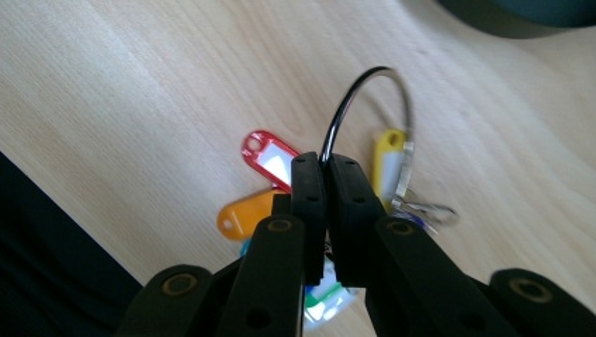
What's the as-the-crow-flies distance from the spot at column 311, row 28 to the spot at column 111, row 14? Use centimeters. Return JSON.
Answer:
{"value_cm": 10.0}
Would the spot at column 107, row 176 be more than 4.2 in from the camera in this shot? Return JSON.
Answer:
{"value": true}
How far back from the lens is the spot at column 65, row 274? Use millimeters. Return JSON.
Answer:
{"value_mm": 224}
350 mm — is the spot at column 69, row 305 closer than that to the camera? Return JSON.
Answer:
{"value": true}
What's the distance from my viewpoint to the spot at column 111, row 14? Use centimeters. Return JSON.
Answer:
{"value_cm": 15.2}
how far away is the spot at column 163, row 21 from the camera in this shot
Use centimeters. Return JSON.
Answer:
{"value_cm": 15.3}
